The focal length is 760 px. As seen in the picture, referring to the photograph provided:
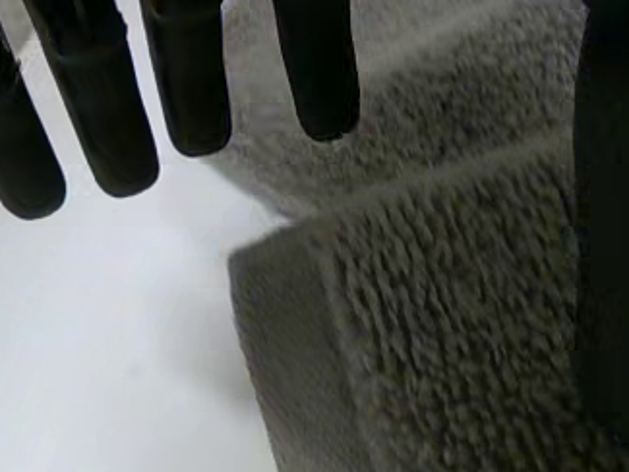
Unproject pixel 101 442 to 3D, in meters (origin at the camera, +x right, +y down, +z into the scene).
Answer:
(-0.080, 0.077, 0.277)

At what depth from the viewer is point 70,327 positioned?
1.087ft

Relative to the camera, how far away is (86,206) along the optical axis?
0.385 metres

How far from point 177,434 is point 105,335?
7.3 cm

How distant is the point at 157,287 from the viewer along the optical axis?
1.010 ft

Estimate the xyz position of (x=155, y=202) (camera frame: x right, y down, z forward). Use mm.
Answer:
(-71, -15, 345)

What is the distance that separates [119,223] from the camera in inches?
13.93

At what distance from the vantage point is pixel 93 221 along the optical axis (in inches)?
14.62

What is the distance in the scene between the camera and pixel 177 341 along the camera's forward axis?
282mm

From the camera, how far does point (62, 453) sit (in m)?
0.288

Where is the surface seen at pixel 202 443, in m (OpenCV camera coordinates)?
(-0.038, 0.070, 0.248)

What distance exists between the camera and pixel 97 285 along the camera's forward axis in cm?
33.7

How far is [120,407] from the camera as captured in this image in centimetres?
28.2
